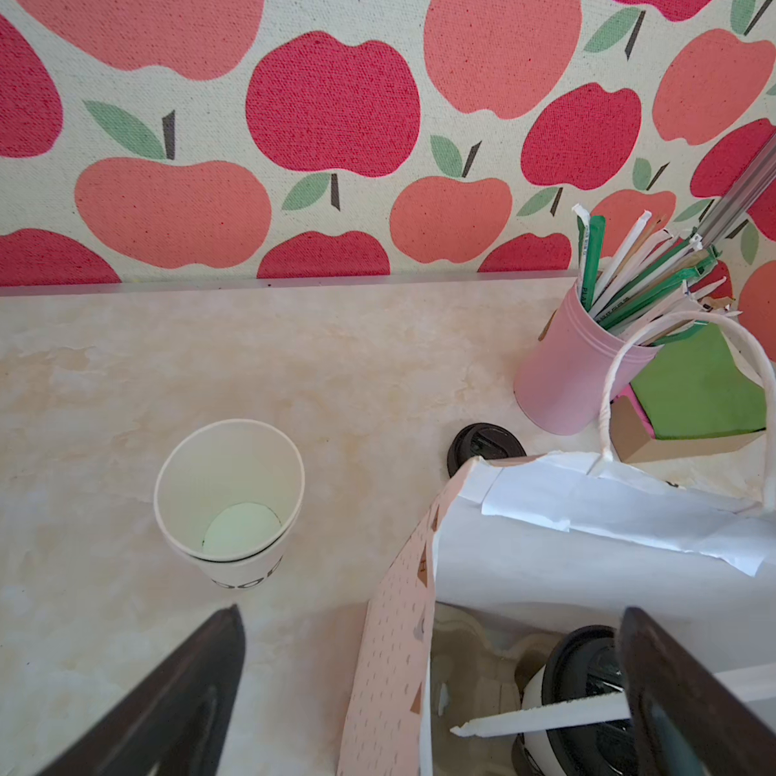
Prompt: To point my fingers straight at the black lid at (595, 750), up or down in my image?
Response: down

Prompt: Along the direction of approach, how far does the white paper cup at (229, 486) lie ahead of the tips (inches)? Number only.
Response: 8.3

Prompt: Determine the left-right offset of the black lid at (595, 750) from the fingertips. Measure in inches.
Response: right 3.6

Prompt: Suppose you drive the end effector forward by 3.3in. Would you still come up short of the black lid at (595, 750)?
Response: No

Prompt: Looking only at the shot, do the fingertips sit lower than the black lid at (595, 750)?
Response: No

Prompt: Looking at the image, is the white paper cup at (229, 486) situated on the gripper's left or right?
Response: left

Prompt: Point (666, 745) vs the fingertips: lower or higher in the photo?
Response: Lower

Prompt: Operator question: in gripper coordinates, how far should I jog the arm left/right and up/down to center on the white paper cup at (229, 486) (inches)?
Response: left 6.3 and down 5.5

